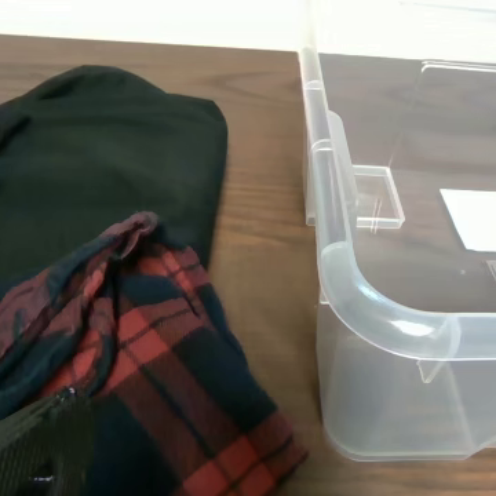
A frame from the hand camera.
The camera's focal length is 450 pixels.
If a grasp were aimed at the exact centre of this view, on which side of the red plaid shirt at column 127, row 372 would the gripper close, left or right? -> Right
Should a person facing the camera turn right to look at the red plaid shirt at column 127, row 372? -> Yes
